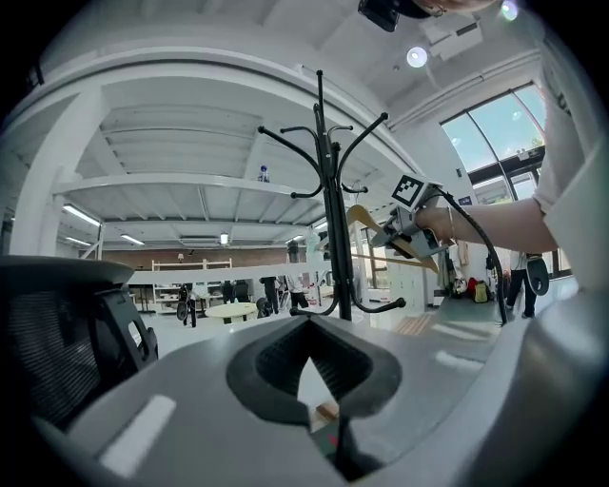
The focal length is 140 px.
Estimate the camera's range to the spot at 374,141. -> 1.41m
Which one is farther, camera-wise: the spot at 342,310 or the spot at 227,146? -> the spot at 227,146
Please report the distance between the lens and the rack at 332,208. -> 0.35m
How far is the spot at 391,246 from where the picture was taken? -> 0.30m
